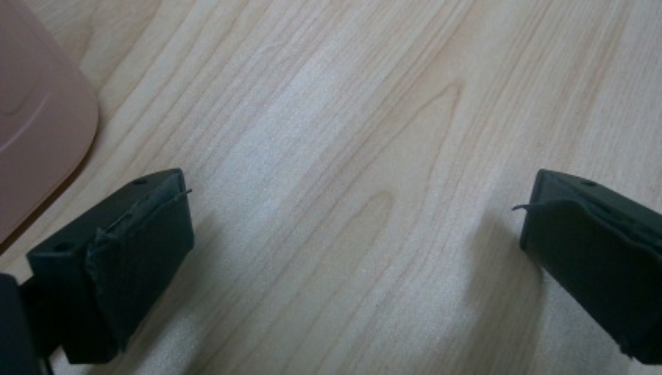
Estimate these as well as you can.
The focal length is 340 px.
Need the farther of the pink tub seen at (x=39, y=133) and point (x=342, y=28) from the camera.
Point (x=342, y=28)
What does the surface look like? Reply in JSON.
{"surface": "light wood grain"}
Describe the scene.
A pale wood-grain surface fills most of the view, with two dark gripper fingers reaching in from the left and right. Part of a smooth pink object with a rounded corner shows at the upper left. The space between the fingers is empty.
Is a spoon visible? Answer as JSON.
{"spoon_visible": false}
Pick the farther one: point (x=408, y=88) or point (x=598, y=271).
Point (x=408, y=88)
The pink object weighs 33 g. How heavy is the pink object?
33 g
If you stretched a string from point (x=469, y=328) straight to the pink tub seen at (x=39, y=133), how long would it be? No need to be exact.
About 12 cm
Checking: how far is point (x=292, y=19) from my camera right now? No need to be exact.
About 13 cm
